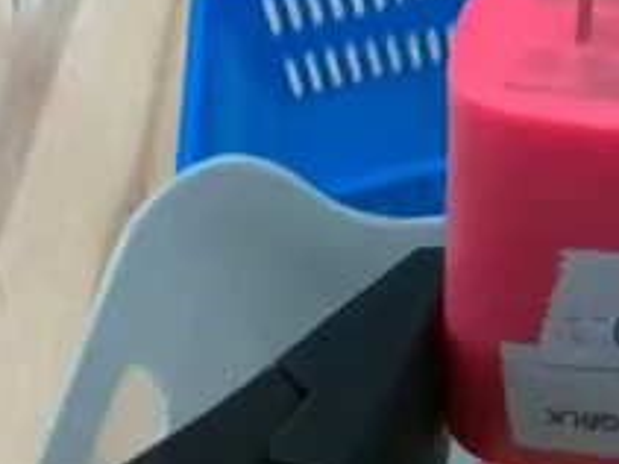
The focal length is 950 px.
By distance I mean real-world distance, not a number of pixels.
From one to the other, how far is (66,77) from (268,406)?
0.330 m

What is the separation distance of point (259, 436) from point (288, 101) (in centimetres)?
26.3

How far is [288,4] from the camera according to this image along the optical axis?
11.96 inches

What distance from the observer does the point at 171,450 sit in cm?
6.7

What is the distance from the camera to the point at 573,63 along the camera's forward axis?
7.1 cm

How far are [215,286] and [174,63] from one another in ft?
0.561

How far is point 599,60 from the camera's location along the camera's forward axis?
7.1 cm

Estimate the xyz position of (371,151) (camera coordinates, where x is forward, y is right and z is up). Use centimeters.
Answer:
(30.5, 2.0, 2.6)

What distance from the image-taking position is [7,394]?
11.29 inches

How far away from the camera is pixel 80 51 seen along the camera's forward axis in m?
0.391

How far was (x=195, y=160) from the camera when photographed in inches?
9.76

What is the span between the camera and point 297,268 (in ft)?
0.756

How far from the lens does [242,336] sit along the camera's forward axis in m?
0.233

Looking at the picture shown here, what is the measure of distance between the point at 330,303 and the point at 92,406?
0.072 meters

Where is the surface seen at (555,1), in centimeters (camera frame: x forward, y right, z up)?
(7.8, 2.1, 2.0)

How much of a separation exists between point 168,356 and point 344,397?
0.451 feet

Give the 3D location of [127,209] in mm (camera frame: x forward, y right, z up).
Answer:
(323, -56, 8)

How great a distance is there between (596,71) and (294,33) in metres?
0.247
